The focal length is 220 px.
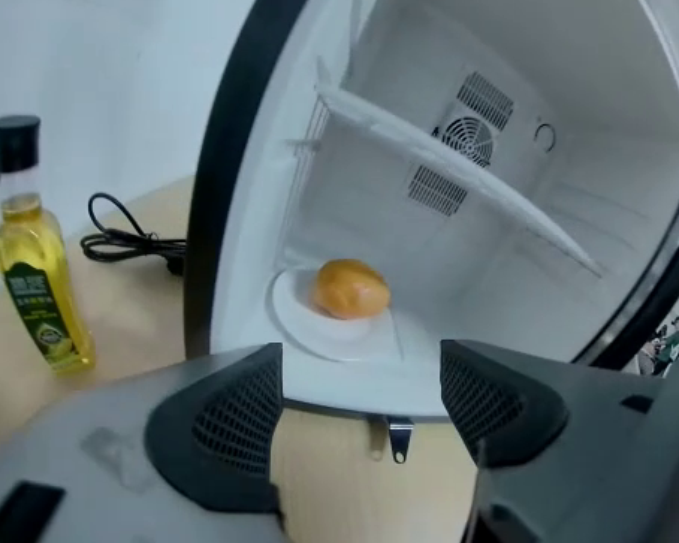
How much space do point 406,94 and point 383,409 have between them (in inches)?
13.22

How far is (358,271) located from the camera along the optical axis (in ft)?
0.815

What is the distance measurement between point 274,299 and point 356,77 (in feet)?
0.865

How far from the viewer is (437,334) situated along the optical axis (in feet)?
1.053

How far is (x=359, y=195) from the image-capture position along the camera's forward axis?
0.923ft

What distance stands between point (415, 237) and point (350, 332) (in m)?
0.162

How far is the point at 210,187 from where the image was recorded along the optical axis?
0.082 meters

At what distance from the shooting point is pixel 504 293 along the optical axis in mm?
297

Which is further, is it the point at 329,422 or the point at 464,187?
the point at 464,187

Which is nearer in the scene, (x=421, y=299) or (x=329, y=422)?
(x=329, y=422)

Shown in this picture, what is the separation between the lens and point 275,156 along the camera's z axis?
3.70 inches

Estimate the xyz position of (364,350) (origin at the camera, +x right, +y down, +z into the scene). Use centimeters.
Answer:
(2.6, 8.9, 25.0)

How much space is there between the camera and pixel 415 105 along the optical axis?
0.683 feet

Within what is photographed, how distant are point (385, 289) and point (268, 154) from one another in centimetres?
20.9

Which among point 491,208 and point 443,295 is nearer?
point 491,208

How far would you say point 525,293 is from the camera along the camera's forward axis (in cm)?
26.2

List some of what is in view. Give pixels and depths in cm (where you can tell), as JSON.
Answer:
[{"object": "white plate", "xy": [307, 319], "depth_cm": 24.9}, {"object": "black cable", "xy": [127, 241]}, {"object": "orange-brown bun", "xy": [350, 289], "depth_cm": 24.3}]

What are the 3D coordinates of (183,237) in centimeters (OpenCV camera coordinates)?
(-25.8, -4.9, 33.4)
